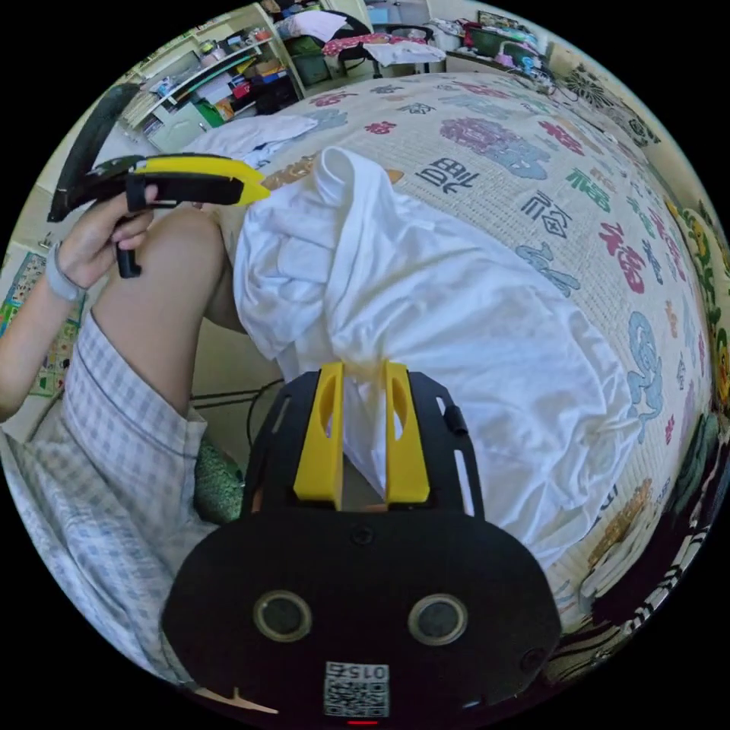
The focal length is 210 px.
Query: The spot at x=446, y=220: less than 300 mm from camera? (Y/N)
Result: Y
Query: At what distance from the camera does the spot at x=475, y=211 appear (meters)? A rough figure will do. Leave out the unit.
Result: 0.14
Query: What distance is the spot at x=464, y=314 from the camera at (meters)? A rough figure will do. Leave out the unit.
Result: 0.14
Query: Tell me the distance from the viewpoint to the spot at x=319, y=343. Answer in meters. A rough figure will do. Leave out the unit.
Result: 0.15
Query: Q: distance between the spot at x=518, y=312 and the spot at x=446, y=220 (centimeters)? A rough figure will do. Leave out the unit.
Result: 9
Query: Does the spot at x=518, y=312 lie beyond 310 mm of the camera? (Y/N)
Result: N
